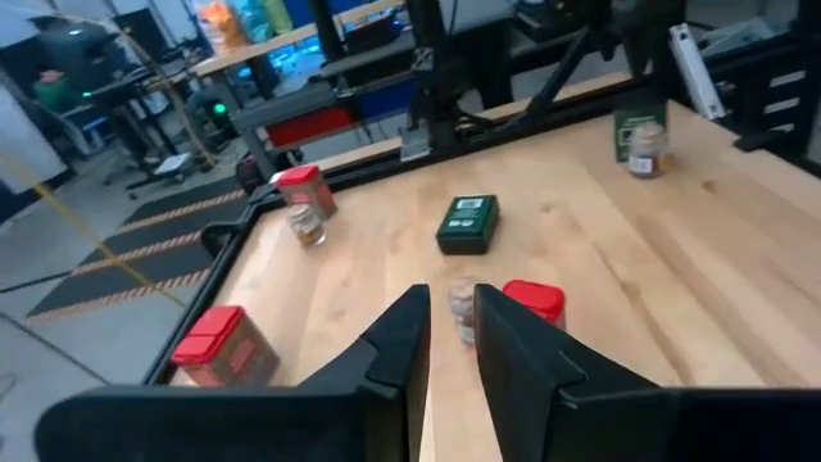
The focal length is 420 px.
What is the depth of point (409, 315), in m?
0.084
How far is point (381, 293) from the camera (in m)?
0.480
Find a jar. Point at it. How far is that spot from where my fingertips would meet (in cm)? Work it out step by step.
Where the fingertips would meet: pixel (452, 307), depth ≈ 11.0 cm
Jar: pixel (303, 218), depth ≈ 59.5 cm
Ahead = object depth − fingertip depth = 59.5 − 11.0 = 48.5 cm
Right of the fingertips ≈ -16.8 cm
Down from the fingertips ≈ -4.2 cm
Straight-line distance = √(ahead² + right² + down²) = √(48.5² + (-16.8)² + (-4.2)²) = 51.5 cm
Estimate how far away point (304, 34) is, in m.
2.036
